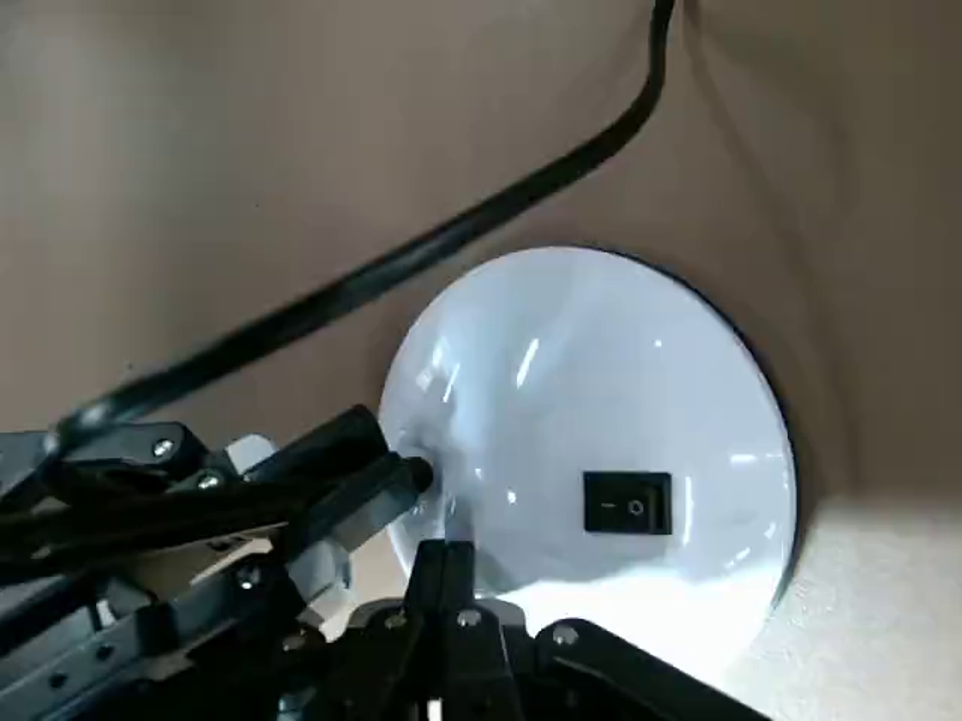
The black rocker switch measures 1.0 inches across.
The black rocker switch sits 6.5 inches from the camera.
